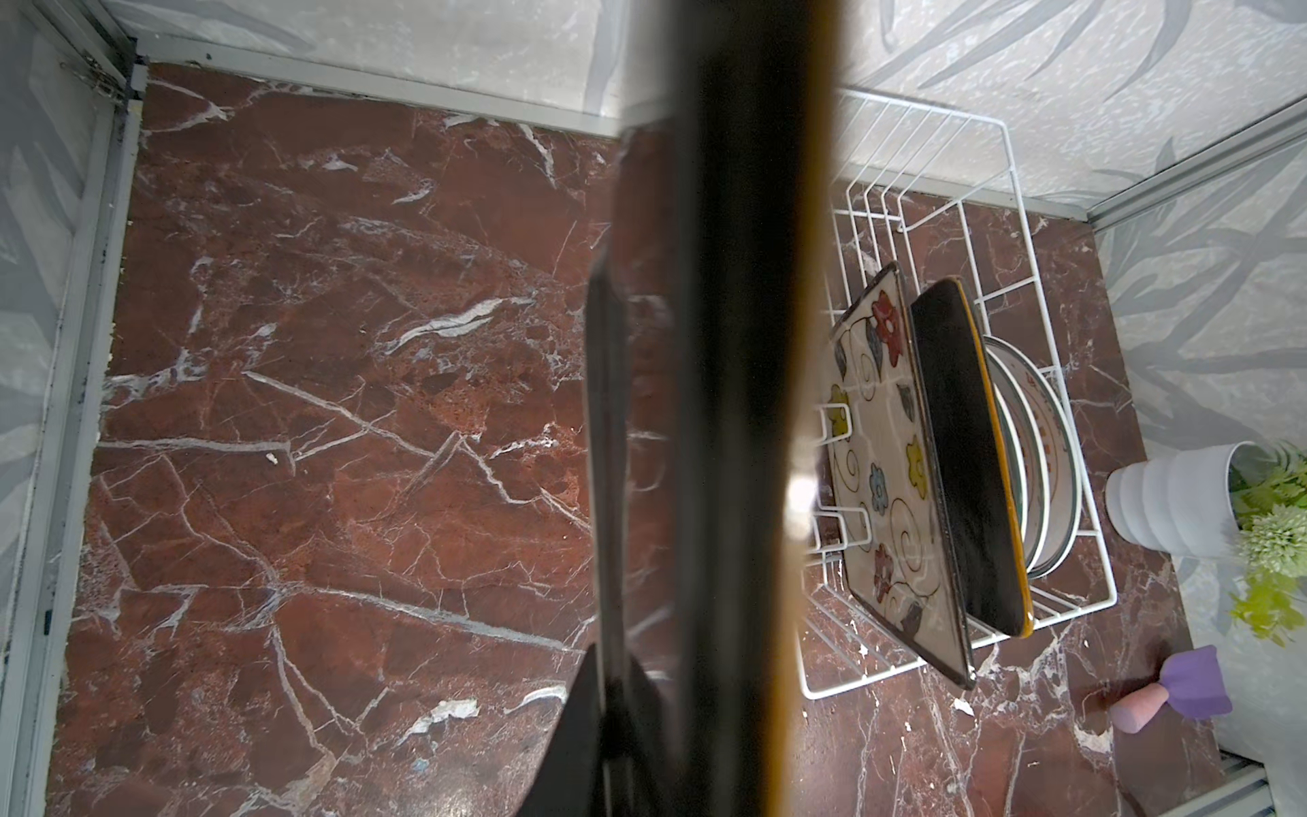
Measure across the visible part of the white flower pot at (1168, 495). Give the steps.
True span ~ 11.0 cm
Opposite edges: (1169, 552), (1180, 452)
Apparent span = sqrt((1180 - 1169)**2 + (552 - 452)**2) = 101 px
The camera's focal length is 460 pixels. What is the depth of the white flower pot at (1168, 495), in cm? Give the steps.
Depth = focal length * true span / apparent span = 460 * 11.0 / 101 = 50.1 cm
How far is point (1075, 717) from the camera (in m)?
0.51
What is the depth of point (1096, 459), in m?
0.60
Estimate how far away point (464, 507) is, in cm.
36.0
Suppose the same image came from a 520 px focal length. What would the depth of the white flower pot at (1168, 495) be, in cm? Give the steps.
Depth = focal length * true span / apparent span = 520 * 11.0 / 101 = 56.6 cm
